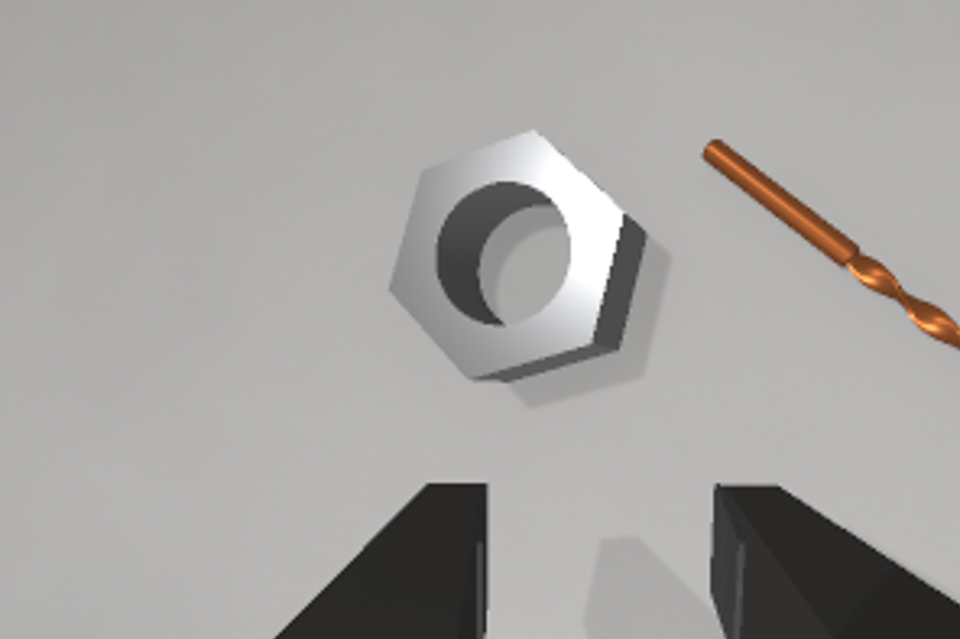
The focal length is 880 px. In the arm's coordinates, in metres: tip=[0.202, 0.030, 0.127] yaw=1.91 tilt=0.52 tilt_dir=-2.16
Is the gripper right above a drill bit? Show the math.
Drill bit: pixel (877, 277)
Where the gripper would land: (655, 504)
Offset right in the image ≈ 0.039 m
Offset up in the image ≈ 0.038 m
Image right, in the arm's axes = (cos(yaw), sin(yaw)) = (cos(1.91), sin(1.91)) = (-0.333, 0.943)
Image up, in the arm's axes = (-sin(yaw), cos(yaw)) = (-0.943, -0.333)
Move = offset right · image right + offset up · image up = 0.039 · (-0.333, 0.943) + 0.038 · (-0.943, -0.333) = (-0.049, 0.024) m
New position = tip + move = (0.202, 0.030) + (-0.049, 0.024) = (0.153, 0.054) m
Distance to move = √((-0.049)² + 0.024²) = 0.055 m
Lined up (within 0.02 m)? 0.055 ≥ 0.02, so no
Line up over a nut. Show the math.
Nut: pixel (468, 225)
Where the gripper would land: (655, 504)
Offset right in the image ≈ -0.031 m
Offset up in the image ≈ 0.049 m
Image right, in the arm's axes = (cos(yaw), sin(yaw)) = (cos(1.91), sin(1.91)) = (-0.333, 0.943)
Image up, in the arm's axes = (-sin(yaw), cos(yaw)) = (-0.943, -0.333)
Move = offset right · image right + offset up · image up = -0.031 · (-0.333, 0.943) + 0.049 · (-0.943, -0.333) = (-0.036, -0.046) m
New position = tip + move = (0.202, 0.030) + (-0.036, -0.046) = (0.166, -0.016) m
Distance to move = √((-0.036)² + (-0.046)²) = 0.058 m
Lined up before the move (within 0.02 m)? 0.058 ≥ 0.02, so no
